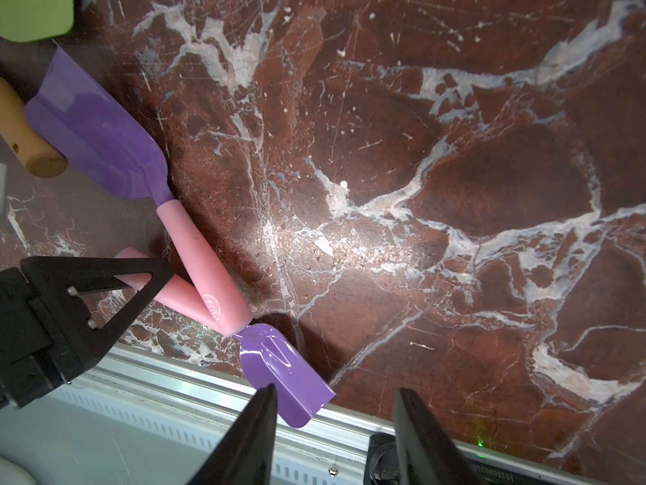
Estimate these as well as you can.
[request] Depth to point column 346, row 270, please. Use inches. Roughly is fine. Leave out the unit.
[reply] 8
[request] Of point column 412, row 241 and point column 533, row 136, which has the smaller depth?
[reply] point column 533, row 136
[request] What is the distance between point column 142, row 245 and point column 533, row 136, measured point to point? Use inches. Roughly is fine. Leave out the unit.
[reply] 11
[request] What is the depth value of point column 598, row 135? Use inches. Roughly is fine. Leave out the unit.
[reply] 5
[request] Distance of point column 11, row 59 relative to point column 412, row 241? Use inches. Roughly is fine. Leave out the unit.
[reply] 13
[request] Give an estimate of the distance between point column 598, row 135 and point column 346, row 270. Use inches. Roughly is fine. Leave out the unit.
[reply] 6
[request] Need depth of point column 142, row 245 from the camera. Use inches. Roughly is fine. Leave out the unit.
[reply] 10
